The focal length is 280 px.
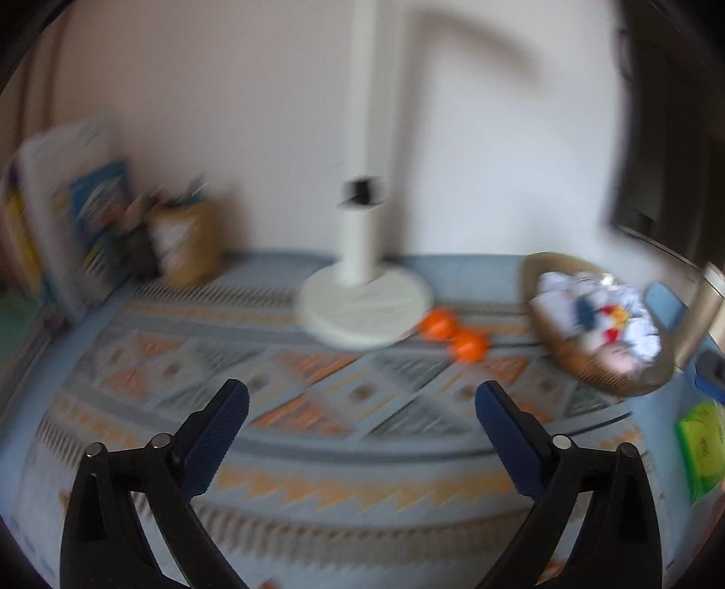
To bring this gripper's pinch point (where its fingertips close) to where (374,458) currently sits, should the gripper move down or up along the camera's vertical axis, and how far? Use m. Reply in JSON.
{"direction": "down", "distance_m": 0.087}

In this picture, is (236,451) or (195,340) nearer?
(236,451)

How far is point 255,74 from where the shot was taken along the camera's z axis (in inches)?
10.39

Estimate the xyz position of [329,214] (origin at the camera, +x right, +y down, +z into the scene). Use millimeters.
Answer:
(-44, -127, 389)

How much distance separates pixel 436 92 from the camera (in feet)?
0.91

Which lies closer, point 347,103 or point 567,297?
point 567,297

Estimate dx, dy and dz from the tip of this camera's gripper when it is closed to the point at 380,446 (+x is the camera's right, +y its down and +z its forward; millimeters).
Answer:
(17, 80, 70)

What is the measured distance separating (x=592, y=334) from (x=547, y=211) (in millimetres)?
244

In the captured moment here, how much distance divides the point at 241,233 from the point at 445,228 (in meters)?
0.32

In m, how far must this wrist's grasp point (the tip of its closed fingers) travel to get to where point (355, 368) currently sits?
0.14

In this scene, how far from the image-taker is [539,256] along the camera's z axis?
13.42 inches

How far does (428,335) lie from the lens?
0.993 feet

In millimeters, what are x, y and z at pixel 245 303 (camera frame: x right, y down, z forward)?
(-147, 2, 339)

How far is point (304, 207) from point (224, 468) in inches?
13.51

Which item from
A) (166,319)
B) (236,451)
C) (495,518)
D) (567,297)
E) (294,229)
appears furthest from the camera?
(294,229)

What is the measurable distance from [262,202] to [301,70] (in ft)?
0.67

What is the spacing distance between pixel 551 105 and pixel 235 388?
1.609ft

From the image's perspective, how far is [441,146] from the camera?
32.3 cm

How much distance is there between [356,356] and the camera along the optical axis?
0.917 feet

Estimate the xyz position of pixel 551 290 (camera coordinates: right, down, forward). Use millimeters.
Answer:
(256, -16, 308)

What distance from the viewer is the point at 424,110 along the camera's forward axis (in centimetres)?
29.6

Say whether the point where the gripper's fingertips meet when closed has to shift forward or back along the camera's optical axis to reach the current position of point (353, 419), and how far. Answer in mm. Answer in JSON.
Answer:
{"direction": "forward", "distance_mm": 90}

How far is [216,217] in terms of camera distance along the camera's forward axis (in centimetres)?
38.8

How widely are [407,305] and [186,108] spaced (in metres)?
0.44

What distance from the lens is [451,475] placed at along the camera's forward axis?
0.18 m

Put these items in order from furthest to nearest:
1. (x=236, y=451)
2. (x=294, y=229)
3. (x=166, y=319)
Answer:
(x=294, y=229), (x=166, y=319), (x=236, y=451)

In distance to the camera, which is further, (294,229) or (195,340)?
(294,229)
